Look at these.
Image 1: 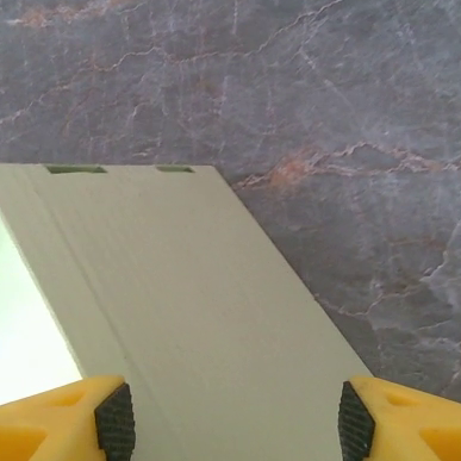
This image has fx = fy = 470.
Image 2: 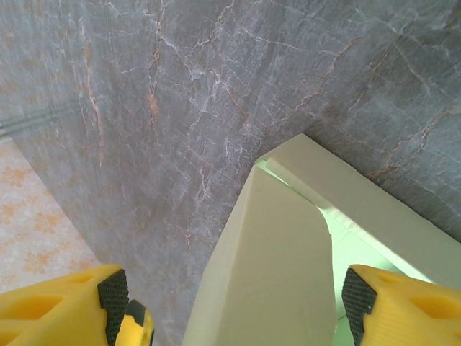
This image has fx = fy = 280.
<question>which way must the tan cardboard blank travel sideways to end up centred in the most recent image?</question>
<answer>left</answer>
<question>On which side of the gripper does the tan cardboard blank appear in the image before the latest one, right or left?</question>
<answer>left</answer>
